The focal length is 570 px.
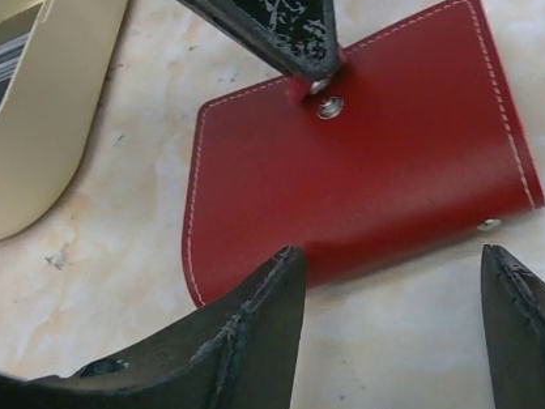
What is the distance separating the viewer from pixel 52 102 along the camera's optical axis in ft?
0.86

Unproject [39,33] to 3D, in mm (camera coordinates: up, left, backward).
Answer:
(74, 97, -264)

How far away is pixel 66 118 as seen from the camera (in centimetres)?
26.5

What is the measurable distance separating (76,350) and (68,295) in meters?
0.03

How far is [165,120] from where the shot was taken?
25.9 centimetres

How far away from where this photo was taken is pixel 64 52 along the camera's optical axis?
274 mm

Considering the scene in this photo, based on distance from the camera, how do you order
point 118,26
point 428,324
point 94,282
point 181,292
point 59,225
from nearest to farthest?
point 428,324, point 181,292, point 94,282, point 59,225, point 118,26

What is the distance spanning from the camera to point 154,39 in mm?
299

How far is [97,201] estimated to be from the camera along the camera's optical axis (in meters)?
0.26

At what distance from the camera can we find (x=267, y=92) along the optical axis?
0.19m

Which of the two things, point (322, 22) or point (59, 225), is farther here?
point (59, 225)

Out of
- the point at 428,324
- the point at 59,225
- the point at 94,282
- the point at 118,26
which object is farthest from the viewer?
the point at 118,26

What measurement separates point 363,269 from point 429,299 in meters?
0.02

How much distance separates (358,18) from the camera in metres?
0.22

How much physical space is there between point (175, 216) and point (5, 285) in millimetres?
87

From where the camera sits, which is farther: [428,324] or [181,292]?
[181,292]

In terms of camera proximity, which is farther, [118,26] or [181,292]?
[118,26]

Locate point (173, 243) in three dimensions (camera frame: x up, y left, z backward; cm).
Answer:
(-1.4, 3.5, -21.9)

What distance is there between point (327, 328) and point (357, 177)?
0.05 m

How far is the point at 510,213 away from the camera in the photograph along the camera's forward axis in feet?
0.45

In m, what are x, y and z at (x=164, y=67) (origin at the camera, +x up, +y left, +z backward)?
(0.065, 0.049, -0.281)

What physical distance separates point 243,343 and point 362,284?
0.266 feet

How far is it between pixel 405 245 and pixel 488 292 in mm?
27
